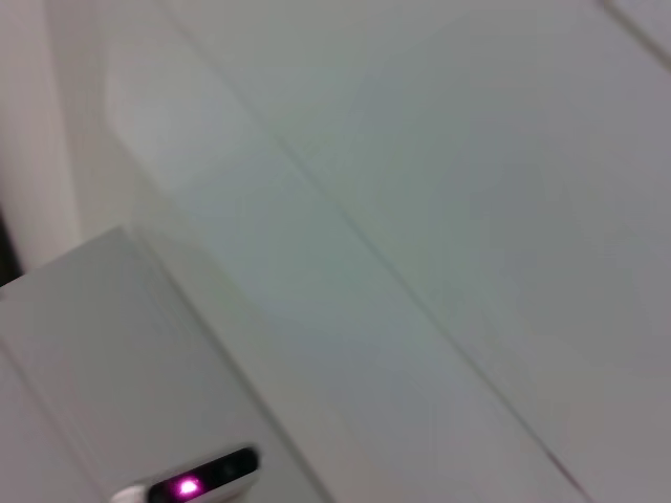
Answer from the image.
**Question:** How far is the surface at (473, 95) from where the picture was taken? A rough figure will do.
**Answer:** roughly 49 centimetres

**Question:** Can you measure the surface at (100, 38) to the surface at (401, 109)? A rough figure will do.
**Answer:** roughly 61 centimetres

**Question:** Please tell me the depth of the surface at (401, 109) as seen from the camera. A rough figure will do.
**Answer:** roughly 56 centimetres

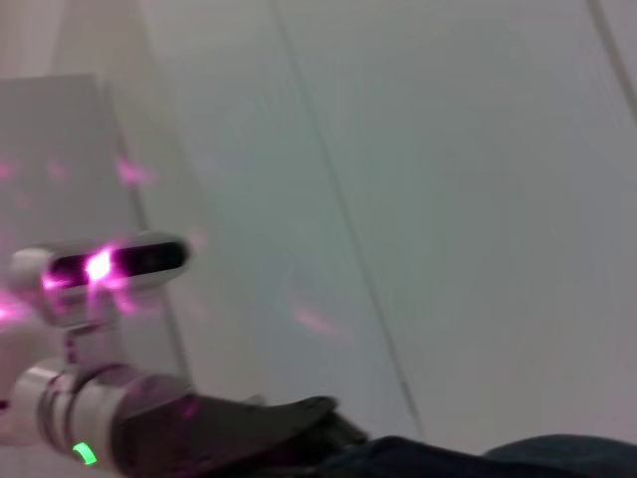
**Question:** How far is the surface at (280, 149) from where the picture was taken? A rough figure will do.
**Answer:** roughly 80 centimetres

**Question:** Can you measure the surface at (618, 399) to the surface at (346, 281)? A rough figure will do.
**Answer:** roughly 34 centimetres

**Question:** Please tell me the depth of the surface at (346, 281) as seen from the camera. A rough figure will do.
**Answer:** roughly 75 centimetres

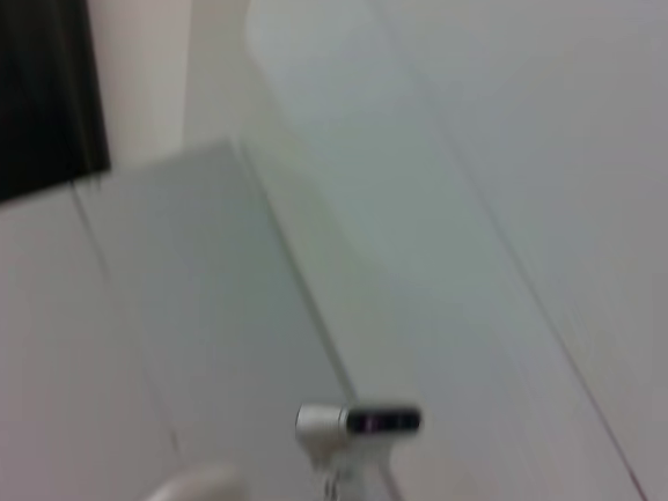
**Question:** How far is the surface at (66, 241) from where the picture was taken? A rough figure will do.
**Answer:** roughly 141 centimetres

**Question:** Can you measure the surface at (146, 448) to the surface at (418, 471)? A rough figure will do.
**Answer:** roughly 51 centimetres

**Question:** Please tell me the depth of the surface at (243, 172) as seen from the camera. A rough figure will do.
**Answer:** roughly 150 centimetres

